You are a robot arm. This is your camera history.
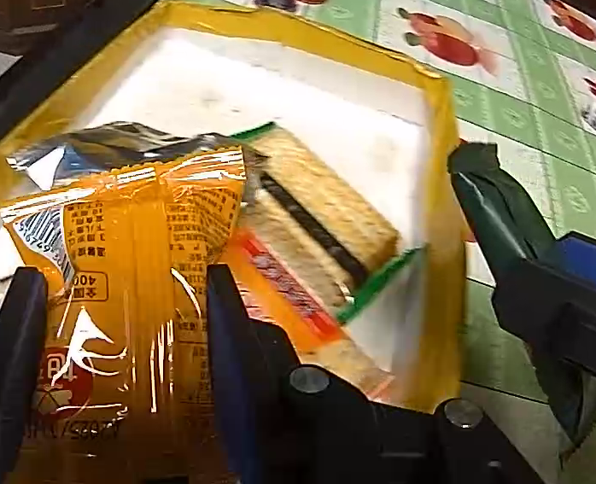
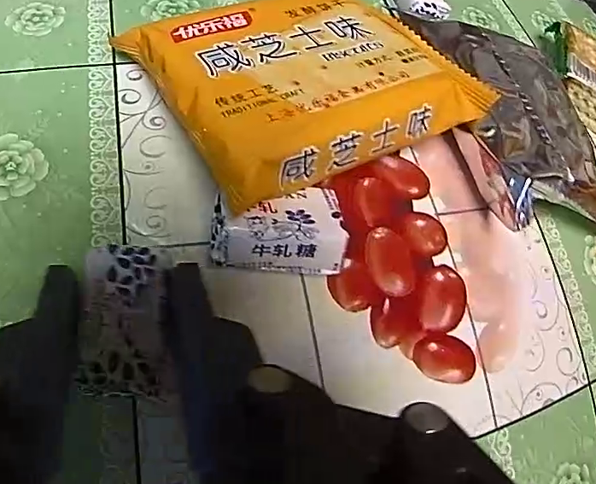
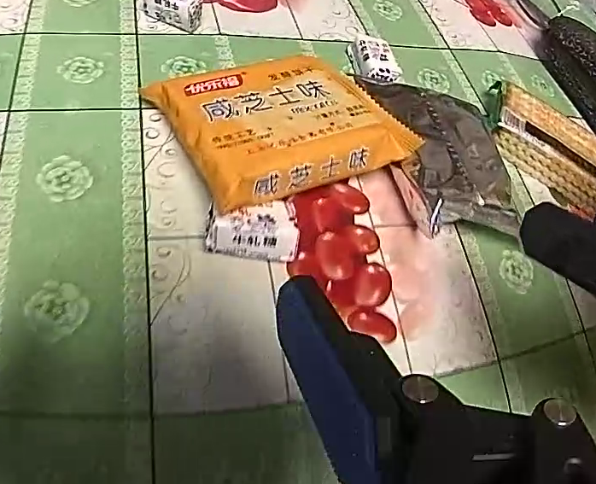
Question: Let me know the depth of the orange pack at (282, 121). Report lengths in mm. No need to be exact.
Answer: 209

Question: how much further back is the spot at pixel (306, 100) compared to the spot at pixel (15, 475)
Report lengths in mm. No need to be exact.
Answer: 84

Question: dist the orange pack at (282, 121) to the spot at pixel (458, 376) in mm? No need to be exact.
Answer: 126

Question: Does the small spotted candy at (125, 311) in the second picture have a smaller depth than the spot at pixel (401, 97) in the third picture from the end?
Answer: Yes

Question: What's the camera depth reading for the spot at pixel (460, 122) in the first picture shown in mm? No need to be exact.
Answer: 352

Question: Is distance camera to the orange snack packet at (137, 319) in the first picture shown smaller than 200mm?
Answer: Yes

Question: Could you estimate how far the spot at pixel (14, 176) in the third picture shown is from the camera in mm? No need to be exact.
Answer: 189

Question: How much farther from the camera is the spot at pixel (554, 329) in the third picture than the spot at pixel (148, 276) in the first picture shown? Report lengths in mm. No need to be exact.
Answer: 124

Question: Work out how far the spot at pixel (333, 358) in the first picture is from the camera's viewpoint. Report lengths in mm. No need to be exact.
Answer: 196

